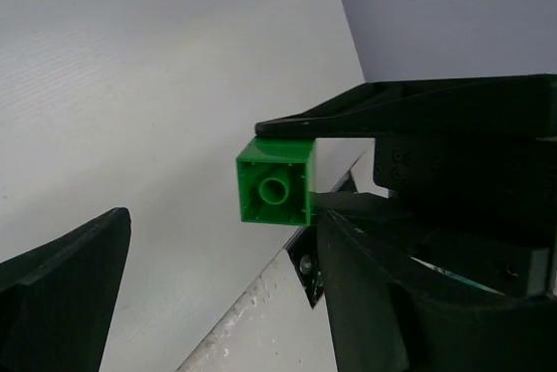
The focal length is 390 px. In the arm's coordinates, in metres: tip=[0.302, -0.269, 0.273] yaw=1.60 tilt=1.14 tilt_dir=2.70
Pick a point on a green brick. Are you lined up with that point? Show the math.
Green brick: at (275, 169)
Going straight down, the gripper lands at: (20, 206)
Gap right in the picture ≈ 0.031 m
Gap up in the picture ≈ 0.020 m
Picture right, in the arm's axes = (cos(yaw), sin(yaw)) = (cos(1.60), sin(1.60)) = (-0.029, 1.000)
Picture up, in the arm's axes = (-sin(yaw), cos(yaw)) = (-1.000, -0.029)
Move = gap right × picture right + gap up × picture up = 0.031 × (-0.029, 1.000) + 0.020 × (-1.000, -0.029) = (-0.021, 0.030) m
Target = tip + move = (0.302, -0.269) + (-0.021, 0.030) = (0.281, -0.239) m
Distance to move = √((-0.021)² + 0.030²) = 0.037 m
Lined up (within 0.02 m)? 0.037 ≥ 0.02, so no
